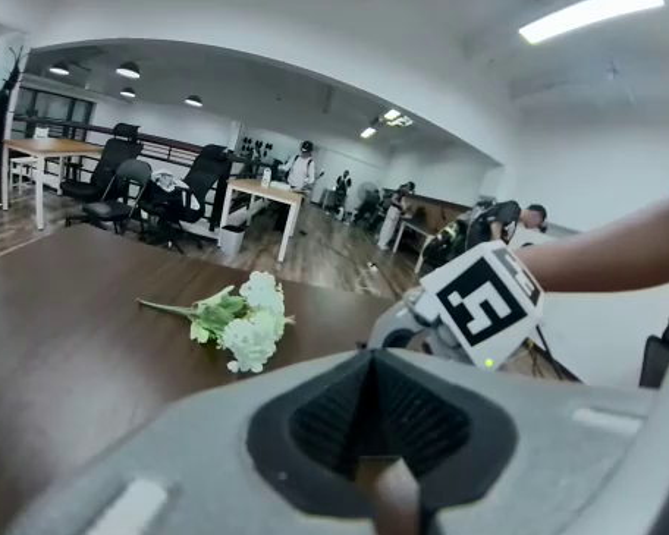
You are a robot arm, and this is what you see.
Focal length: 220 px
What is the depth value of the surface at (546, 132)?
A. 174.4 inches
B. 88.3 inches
B.
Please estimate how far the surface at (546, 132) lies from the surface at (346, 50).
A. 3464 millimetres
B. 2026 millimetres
A.
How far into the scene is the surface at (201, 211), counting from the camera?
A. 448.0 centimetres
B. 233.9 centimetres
B.
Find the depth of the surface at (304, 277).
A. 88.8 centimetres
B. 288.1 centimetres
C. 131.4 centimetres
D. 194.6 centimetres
B.
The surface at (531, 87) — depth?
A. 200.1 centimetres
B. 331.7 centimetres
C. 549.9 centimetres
A.
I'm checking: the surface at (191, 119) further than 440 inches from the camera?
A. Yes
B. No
B.
